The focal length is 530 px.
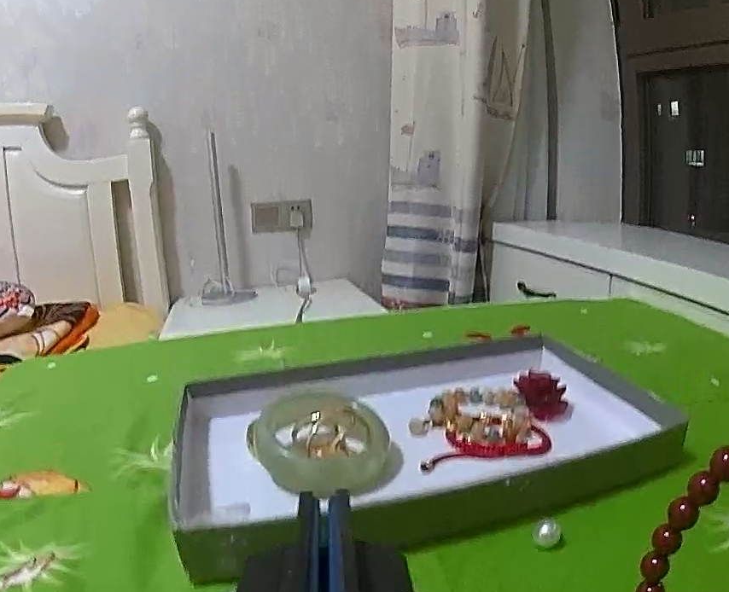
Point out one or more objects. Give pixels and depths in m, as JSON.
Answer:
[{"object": "pearl", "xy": [546, 535], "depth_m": 0.220}]

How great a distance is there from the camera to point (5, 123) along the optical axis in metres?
1.207

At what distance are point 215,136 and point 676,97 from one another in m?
1.218

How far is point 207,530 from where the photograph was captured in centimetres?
19.6

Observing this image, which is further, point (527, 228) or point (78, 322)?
point (78, 322)

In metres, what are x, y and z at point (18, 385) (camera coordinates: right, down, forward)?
(-0.346, 0.079, 0.441)

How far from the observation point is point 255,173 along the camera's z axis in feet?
4.860

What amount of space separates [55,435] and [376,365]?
0.831ft

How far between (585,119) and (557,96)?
9.3cm

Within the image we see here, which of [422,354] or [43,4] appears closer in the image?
[422,354]

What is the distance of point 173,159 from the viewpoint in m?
1.410

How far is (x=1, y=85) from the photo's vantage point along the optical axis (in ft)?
3.992

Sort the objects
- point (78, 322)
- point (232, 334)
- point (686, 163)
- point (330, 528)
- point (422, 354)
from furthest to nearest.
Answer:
point (78, 322) → point (686, 163) → point (232, 334) → point (422, 354) → point (330, 528)

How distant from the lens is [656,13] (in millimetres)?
993

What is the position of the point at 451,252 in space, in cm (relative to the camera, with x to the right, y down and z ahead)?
(19.0, -9.8, 114.1)

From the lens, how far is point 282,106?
1.462 m

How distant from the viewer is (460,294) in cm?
113.2

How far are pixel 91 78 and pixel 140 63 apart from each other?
14.9 cm
